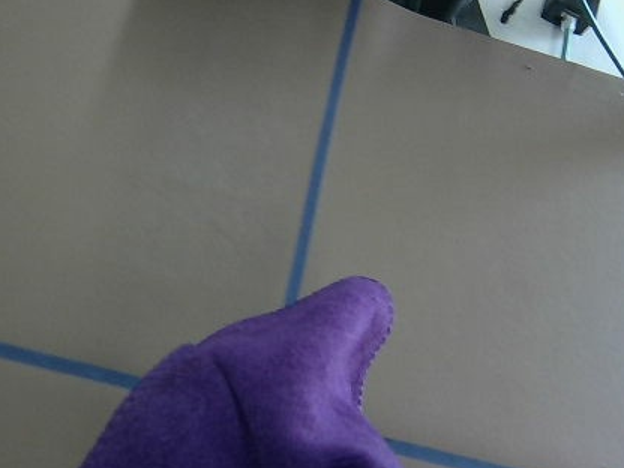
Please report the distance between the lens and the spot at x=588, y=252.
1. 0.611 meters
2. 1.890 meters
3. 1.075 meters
1. 0.611 meters
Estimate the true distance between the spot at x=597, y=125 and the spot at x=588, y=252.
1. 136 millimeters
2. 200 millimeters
1. 136 millimeters
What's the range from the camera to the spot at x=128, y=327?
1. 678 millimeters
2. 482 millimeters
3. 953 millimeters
2. 482 millimeters
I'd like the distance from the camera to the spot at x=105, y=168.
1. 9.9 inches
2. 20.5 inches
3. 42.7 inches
2. 20.5 inches
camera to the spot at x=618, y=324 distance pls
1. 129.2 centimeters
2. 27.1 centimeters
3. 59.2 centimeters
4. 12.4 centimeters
3. 59.2 centimeters
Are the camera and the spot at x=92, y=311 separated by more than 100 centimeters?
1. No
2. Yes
1. No
